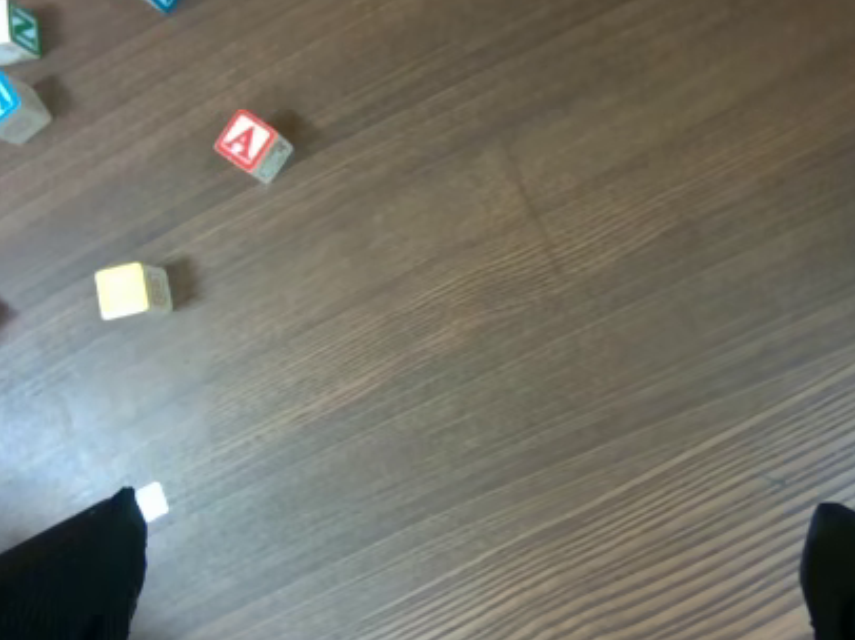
the animal-marked cube located at (x=253, y=146) side-to-side offset from the jaws: 136 millimeters left
jaw tips to the animal-marked cube located at (x=253, y=146) forward along the gripper's axis: 339 millimeters
